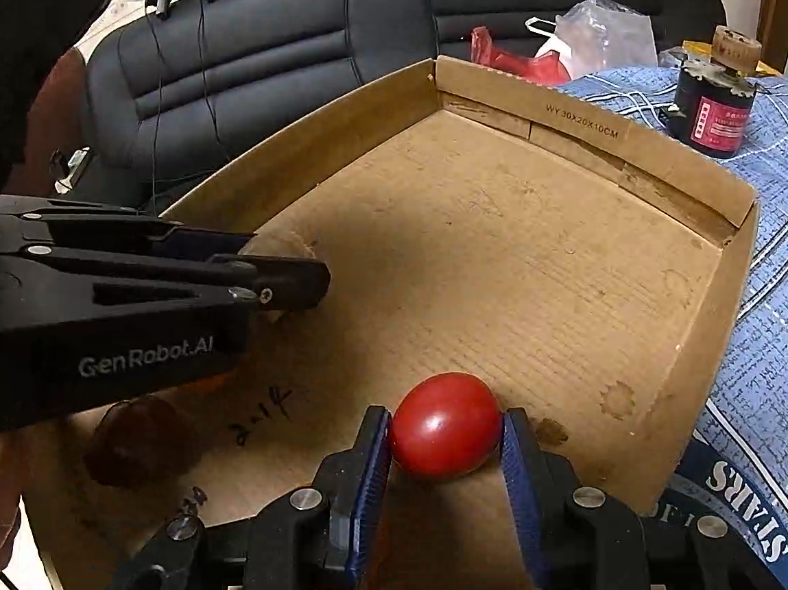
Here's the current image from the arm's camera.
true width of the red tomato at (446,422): 3.0 centimetres
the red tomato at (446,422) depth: 10.5 centimetres
